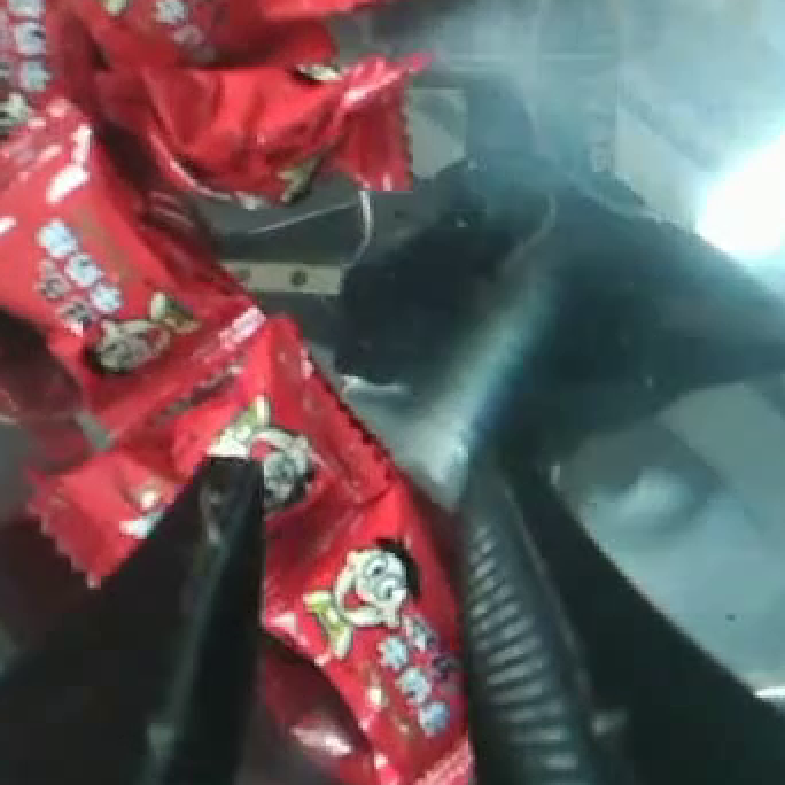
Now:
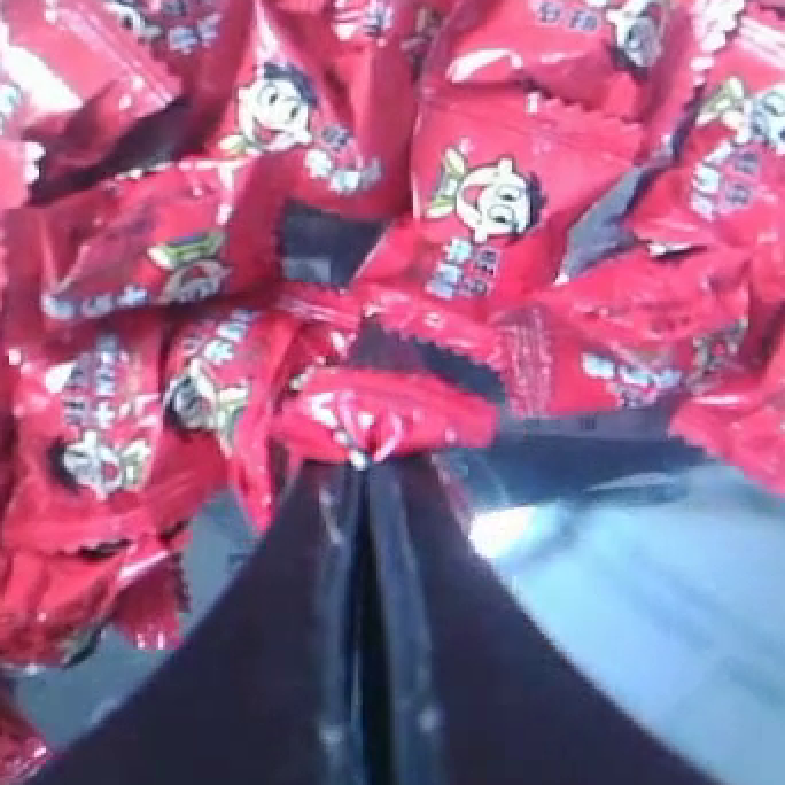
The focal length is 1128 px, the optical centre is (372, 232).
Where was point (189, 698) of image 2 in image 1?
on the gripper
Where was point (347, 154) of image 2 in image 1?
out of view
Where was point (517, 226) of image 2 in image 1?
out of view
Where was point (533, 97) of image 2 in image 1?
out of view
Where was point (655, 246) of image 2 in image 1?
out of view
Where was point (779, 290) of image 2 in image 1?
out of view
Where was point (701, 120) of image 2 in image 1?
out of view
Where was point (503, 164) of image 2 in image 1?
out of view
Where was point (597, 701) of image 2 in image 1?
on the gripper
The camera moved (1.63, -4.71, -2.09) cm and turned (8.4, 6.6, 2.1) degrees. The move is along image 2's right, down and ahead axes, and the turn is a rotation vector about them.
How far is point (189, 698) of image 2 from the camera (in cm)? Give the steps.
In image 1: it moves with the camera, so can't triangulate
Estimated depth ≈ 7.3 cm
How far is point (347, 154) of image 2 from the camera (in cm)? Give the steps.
In image 1: out of view, so can't triangulate
Estimated depth ≈ 15.5 cm
